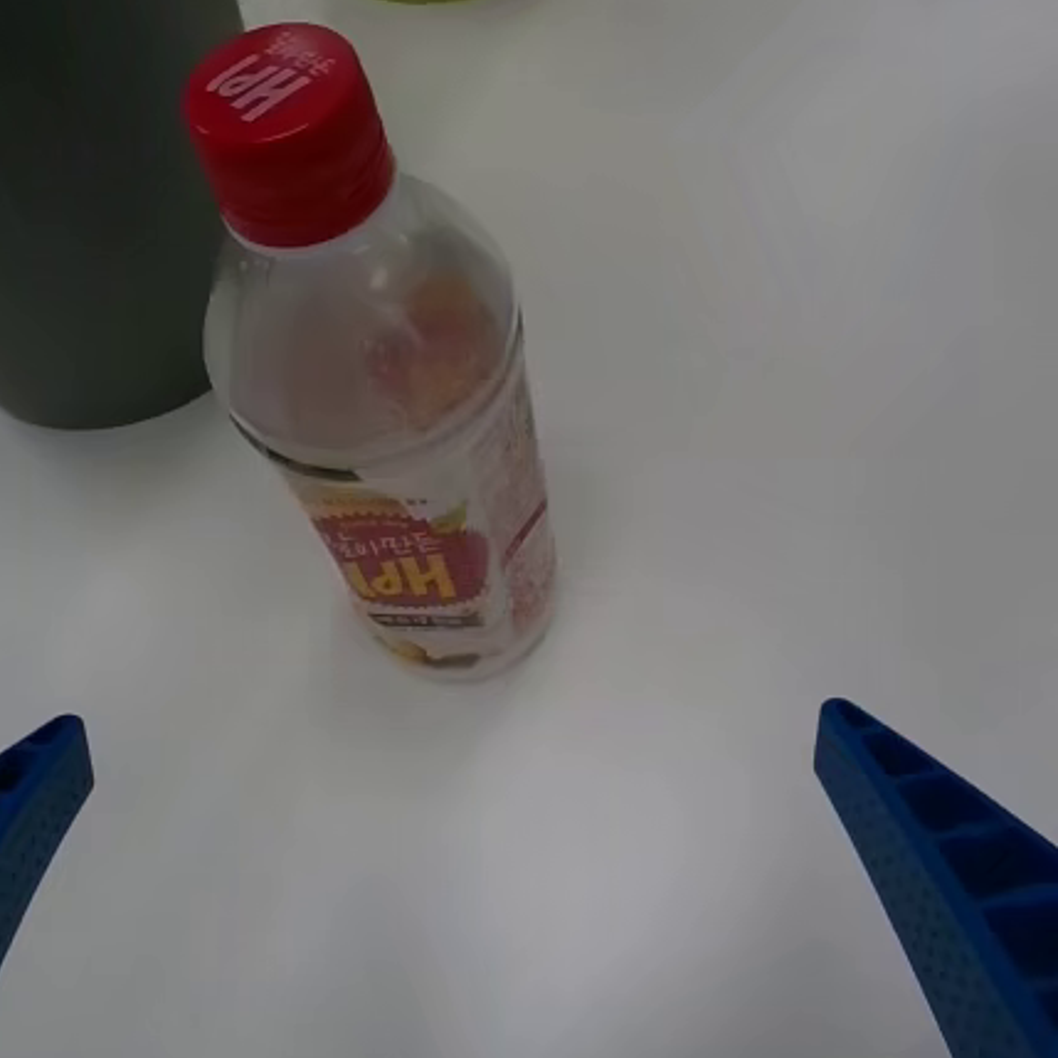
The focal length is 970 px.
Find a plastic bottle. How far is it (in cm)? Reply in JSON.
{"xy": [383, 376], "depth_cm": 18.5}
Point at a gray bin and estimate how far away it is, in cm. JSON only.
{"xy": [8, 67], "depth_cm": 24.6}
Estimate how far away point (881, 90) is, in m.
0.41
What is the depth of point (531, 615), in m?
0.30
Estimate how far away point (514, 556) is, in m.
0.27
